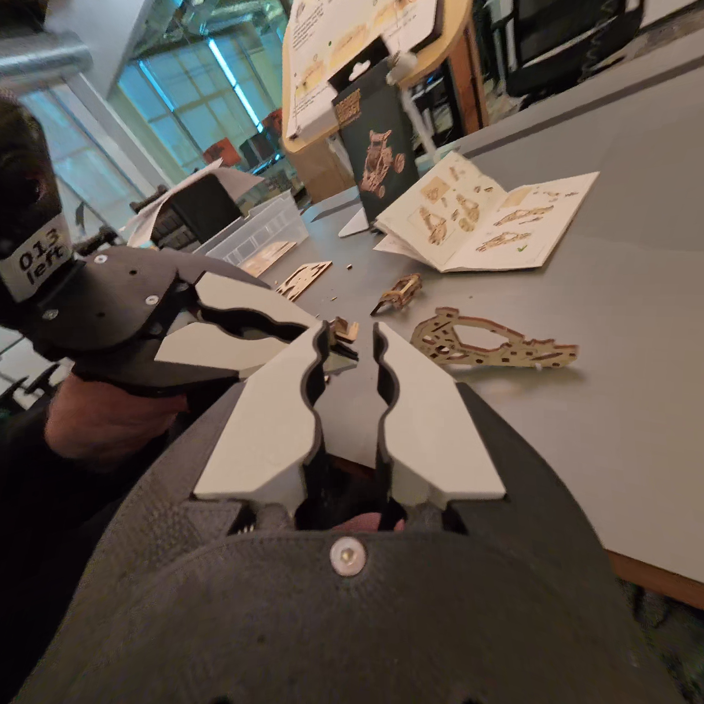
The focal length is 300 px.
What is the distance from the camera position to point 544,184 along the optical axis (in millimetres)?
326

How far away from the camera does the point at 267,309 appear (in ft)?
0.560

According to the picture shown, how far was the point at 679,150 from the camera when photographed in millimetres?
259

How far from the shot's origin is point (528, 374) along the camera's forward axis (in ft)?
0.591

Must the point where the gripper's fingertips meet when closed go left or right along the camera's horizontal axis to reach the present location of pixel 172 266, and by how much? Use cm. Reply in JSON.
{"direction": "left", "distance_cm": 10.3}

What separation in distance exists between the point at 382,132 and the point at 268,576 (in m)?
0.470

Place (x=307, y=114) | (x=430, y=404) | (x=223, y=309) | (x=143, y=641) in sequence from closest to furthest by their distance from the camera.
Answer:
(x=143, y=641) → (x=430, y=404) → (x=223, y=309) → (x=307, y=114)

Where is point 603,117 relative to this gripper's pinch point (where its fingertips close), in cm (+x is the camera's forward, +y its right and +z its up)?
(23.1, 32.6, 28.9)

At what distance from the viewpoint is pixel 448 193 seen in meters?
0.339

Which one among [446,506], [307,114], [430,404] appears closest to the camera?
[446,506]

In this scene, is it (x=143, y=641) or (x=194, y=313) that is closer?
(x=143, y=641)

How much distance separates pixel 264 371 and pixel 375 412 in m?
0.133

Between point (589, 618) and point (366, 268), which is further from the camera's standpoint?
point (366, 268)

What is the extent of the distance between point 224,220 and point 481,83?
94.76 inches

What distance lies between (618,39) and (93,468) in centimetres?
214.1

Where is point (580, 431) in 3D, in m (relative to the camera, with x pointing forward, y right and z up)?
(0.145, 0.112, -0.039)

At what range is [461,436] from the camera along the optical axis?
0.249 ft

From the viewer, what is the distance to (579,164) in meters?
0.328

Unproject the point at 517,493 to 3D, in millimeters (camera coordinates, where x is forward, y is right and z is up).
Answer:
(63, 35, -30)

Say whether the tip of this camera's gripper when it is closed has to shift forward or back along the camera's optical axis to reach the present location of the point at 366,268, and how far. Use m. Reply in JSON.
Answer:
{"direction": "forward", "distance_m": 0.258}

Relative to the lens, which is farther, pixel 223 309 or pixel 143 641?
pixel 223 309

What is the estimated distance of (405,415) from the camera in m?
0.082

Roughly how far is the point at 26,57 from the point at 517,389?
17.966 ft

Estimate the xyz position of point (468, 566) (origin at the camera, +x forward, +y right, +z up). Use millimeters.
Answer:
(48, 19, -35)

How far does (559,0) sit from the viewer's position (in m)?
1.469

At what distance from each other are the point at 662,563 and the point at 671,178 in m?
0.298

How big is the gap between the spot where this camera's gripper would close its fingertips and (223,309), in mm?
75
